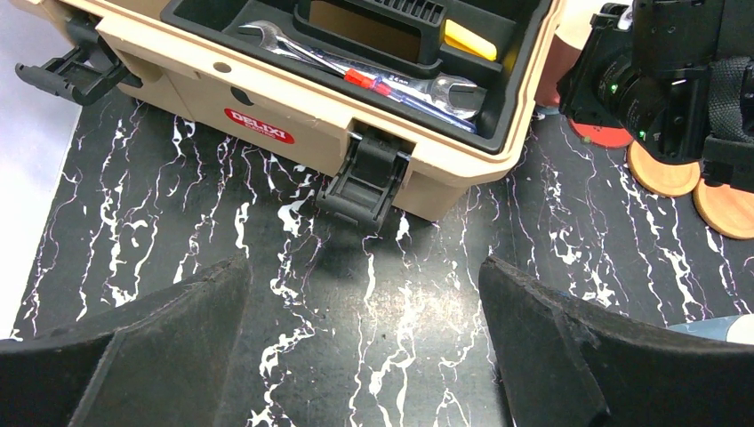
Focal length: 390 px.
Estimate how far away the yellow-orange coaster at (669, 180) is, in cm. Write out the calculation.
Actual size ≈ 8.6 cm
Edges: (628, 162), (695, 184)
Size in pixels = sqrt((695 - 628)^2 + (184 - 162)^2) = 71 px
Depth = focal length * actual size / size in pixels = 390 * 8.6 / 71 = 47.2 cm
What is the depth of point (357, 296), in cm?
40.1
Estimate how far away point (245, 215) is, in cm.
42.3
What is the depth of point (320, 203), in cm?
27.9
